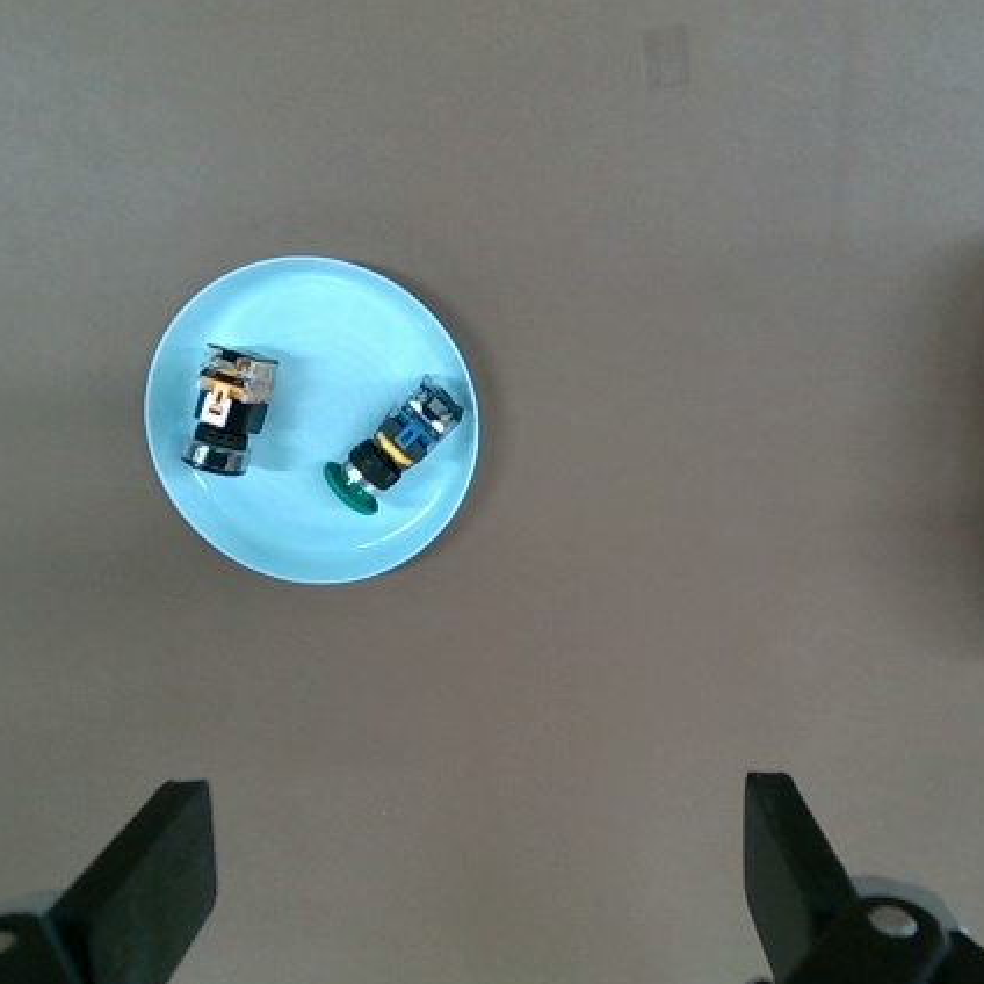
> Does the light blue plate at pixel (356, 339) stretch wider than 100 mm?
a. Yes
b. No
a.
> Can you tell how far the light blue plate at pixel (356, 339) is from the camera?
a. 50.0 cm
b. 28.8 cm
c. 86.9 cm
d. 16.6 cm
a.
